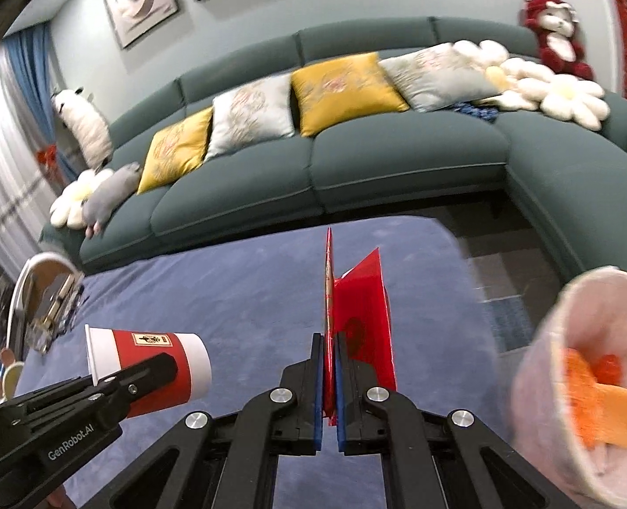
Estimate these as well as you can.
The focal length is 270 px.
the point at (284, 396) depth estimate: 7.6 cm
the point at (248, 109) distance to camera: 106.2 cm
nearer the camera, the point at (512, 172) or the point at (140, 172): the point at (512, 172)
